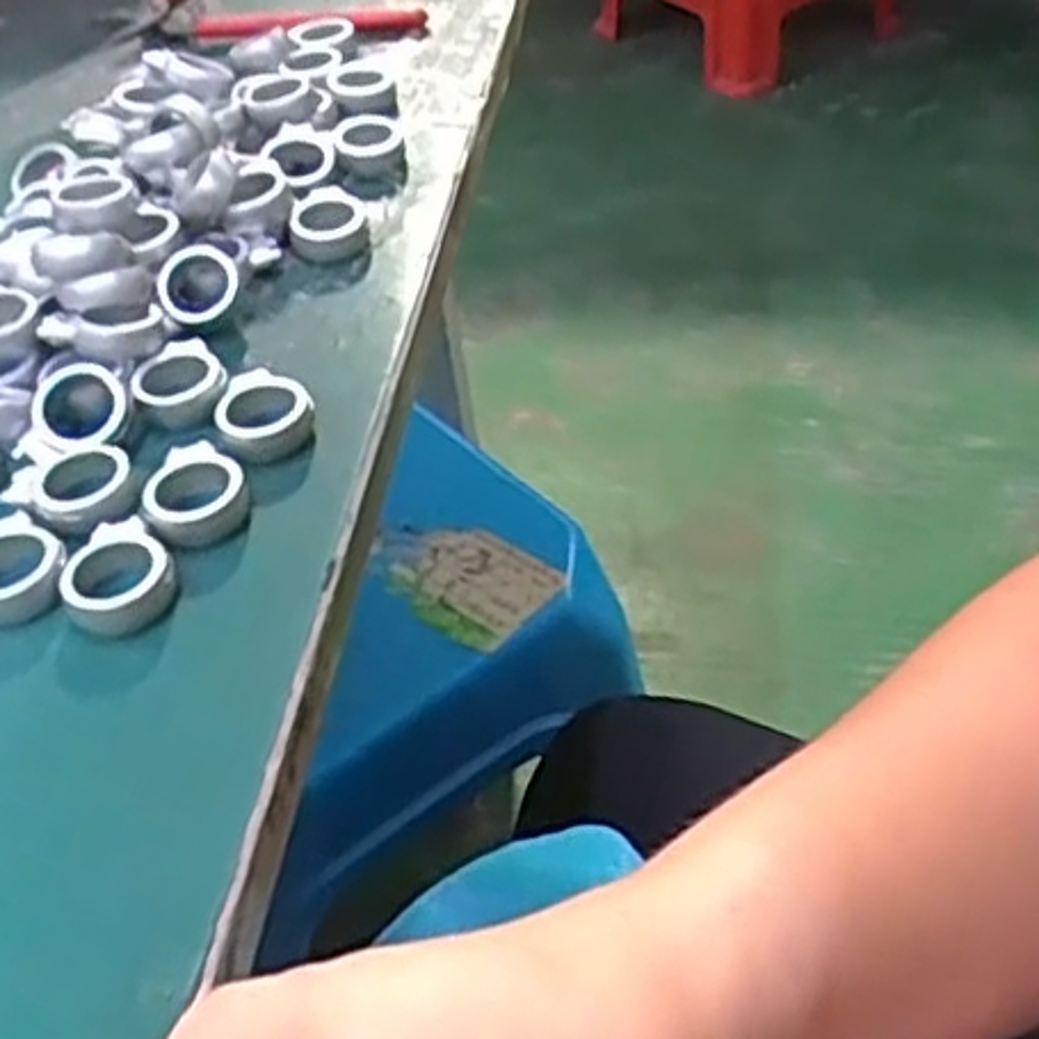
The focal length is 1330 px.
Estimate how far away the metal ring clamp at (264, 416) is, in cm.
36.9
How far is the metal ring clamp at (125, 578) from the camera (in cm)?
32.7
